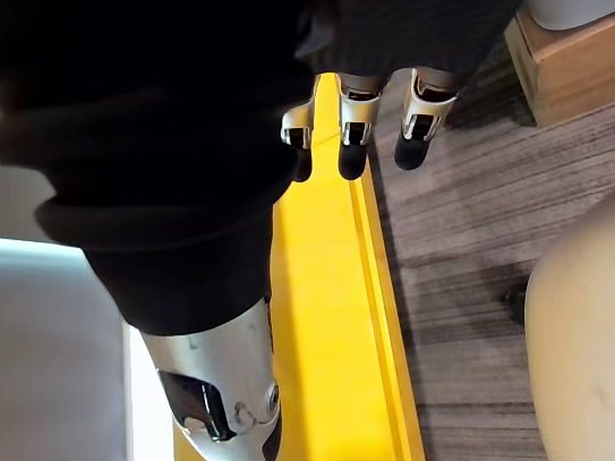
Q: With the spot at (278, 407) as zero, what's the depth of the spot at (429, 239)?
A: 0.550 m.
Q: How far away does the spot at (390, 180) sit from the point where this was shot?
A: 0.694 m.
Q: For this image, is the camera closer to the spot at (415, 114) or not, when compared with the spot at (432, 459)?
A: Yes.
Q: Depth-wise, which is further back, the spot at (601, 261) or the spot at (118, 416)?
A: The spot at (118, 416).
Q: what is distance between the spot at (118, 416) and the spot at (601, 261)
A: 1.060 m.
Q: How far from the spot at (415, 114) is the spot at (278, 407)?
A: 0.127 m.
